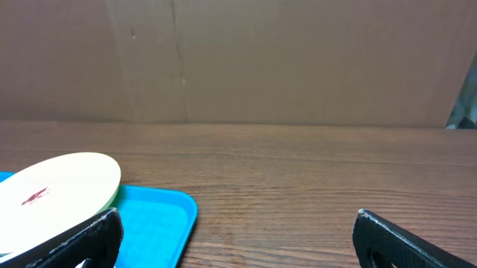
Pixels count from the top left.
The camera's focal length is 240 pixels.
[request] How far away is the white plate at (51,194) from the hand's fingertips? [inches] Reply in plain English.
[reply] About 15.7 inches from the white plate at (51,194).
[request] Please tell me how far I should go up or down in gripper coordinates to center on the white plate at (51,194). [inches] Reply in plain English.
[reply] You'd move 6.6 inches down.
